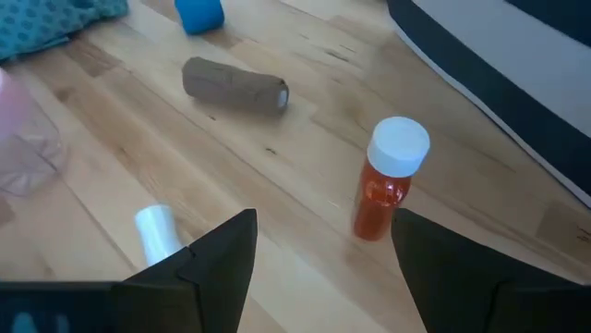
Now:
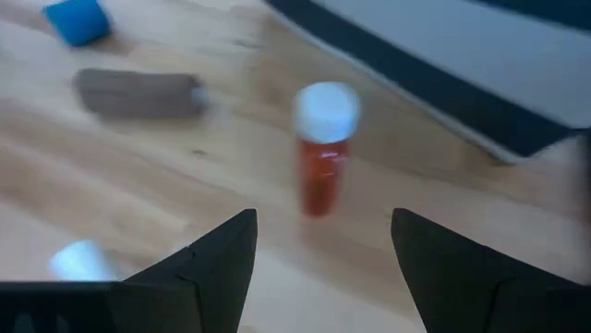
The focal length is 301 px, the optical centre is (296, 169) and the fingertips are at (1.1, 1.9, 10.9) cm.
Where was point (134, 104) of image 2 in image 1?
[226, 95]
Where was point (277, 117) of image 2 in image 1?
[355, 135]
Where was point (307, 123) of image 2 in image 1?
[373, 153]
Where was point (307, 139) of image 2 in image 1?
[372, 165]
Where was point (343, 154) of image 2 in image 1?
[401, 190]
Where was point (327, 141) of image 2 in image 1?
[387, 174]
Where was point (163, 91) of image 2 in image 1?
[254, 88]
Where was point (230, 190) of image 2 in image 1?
[288, 192]
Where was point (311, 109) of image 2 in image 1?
[382, 141]
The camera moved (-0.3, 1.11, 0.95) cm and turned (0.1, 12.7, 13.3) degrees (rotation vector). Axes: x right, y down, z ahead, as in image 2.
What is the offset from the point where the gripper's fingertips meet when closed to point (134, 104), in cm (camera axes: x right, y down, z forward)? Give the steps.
In image 1: (226, 95)
Lens distortion: small, but the shift is too small to rely on once the turn is undone
Depth by eye ≈ 26.7 cm
Right of the camera = (x - centre x) × depth / focal length = (134 - 296) × 26.7 / 301 = -14.4 cm
Down from the camera = (y - centre y) × depth / focal length = (104 - 169) × 26.7 / 301 = -5.8 cm
From the fingertips = (right, down, depth) - fingertips = (-14.4, -5.8, 26.7) - (1.1, 1.9, 10.9) = (-15.5, -7.7, 15.8) cm
Would the fingertips close on that exact spot? no
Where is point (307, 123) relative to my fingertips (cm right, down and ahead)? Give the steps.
In image 1: (373, 153)
Lens distortion: small
With the camera's turn undone = (373, 153) rotated by (-0.1, -12.7, -13.3) degrees = (300, 145)
Disparity in y = 145 - 123 = 22 px
Pixels from centre = 145 - 169 = -24 px
Depth = (focal length × move down - pixels from centre × move ahead) / disparity = (301 × 1.11 - (-24) × 0.95) / 22 = (334.11 - (-22.8)) / 22 = 356.91 / 22 = 16.2 cm
Right of the camera = (x - centre x) × depth / focal length = (307 - 296) × 16.2 / 301 = 0.6 cm
Down from the camera = (y - centre y) × depth / focal length = (123 - 169) × 16.2 / 301 = -2.5 cm
From the fingertips = (right, down, depth) - fingertips = (0.6, -2.5, 16.2) - (1.1, 1.9, 10.9) = (-0.5, -4.4, 5.3) cm
Would the fingertips close on that exact spot? no
